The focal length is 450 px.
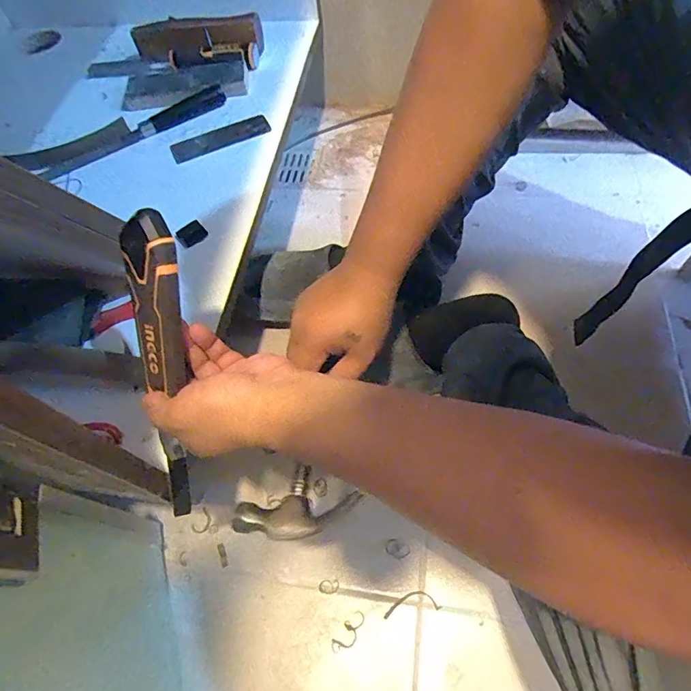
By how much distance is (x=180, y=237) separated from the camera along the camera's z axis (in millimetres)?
528

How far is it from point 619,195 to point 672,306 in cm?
22.2

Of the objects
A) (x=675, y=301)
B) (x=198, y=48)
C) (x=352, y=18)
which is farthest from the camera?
(x=352, y=18)

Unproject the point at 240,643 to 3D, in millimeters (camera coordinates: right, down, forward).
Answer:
(-109, 309, 470)

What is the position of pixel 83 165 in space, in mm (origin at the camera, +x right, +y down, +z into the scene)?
(-358, -246, 620)

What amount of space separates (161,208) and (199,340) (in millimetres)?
268

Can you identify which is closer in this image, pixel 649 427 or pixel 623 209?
pixel 649 427

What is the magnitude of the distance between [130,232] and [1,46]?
814 millimetres

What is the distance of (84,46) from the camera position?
0.864 meters

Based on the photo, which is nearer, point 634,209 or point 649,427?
point 649,427

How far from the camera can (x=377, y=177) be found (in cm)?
37.7

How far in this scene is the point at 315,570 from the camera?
1.625 ft

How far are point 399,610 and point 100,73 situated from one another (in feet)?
2.897

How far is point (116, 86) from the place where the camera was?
70.3cm

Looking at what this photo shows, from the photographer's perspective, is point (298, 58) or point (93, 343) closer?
point (93, 343)

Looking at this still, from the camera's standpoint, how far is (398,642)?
0.460 metres

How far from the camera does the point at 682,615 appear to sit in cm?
17.8

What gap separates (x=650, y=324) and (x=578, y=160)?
0.319 metres

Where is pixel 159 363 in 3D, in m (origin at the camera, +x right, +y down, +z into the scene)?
(-0.140, 0.014, 0.340)

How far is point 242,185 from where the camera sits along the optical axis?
1.875ft

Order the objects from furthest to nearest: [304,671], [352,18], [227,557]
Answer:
[352,18], [227,557], [304,671]

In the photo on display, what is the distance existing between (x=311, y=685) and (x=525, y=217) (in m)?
0.676

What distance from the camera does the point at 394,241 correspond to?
1.210 ft
